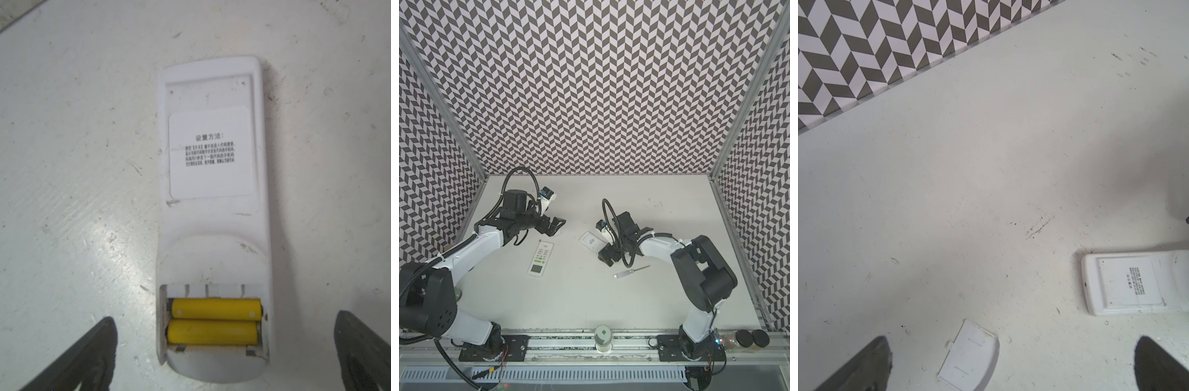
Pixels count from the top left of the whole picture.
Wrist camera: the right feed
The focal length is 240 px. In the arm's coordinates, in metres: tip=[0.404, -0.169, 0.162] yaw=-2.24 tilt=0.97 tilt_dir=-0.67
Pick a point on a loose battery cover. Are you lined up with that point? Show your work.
Loose battery cover: at (968, 364)
Going straight down, the gripper lands at: (1007, 353)
Gap right in the image ≈ -0.034 m
Gap up in the image ≈ -0.007 m
Image right, in the arm's axes = (cos(yaw), sin(yaw)) = (cos(-2.24), sin(-2.24)) = (-0.620, -0.784)
Image up, in the arm's axes = (-sin(yaw), cos(yaw)) = (0.784, -0.620)
Move = gap right * image right + gap up * image up = -0.034 * (-0.620, -0.784) + (-0.007) * (0.784, -0.620) = (0.016, 0.031) m
Goal = tip + move = (0.404, -0.169) + (0.016, 0.031) = (0.420, -0.138) m
Distance to move = sqrt(0.016^2 + 0.031^2) = 0.035 m
Lined up (within 0.02 m)? 0.035 >= 0.02, so no
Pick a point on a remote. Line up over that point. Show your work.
Remote: at (1157, 286)
Going straight down, the gripper lands at: (1007, 353)
Gap right in the image ≈ 0.148 m
Gap up in the image ≈ 0.053 m
Image right, in the arm's axes = (cos(yaw), sin(yaw)) = (cos(-2.24), sin(-2.24)) = (-0.620, -0.784)
Image up, in the arm's axes = (-sin(yaw), cos(yaw)) = (0.784, -0.620)
Move = gap right * image right + gap up * image up = 0.148 * (-0.620, -0.784) + 0.053 * (0.784, -0.620) = (-0.050, -0.149) m
Goal = tip + move = (0.404, -0.169) + (-0.050, -0.149) = (0.354, -0.318) m
Distance to move = sqrt((-0.050)^2 + (-0.149)^2) = 0.157 m
Lined up already (within 0.02 m)? 0.157 >= 0.02, so no
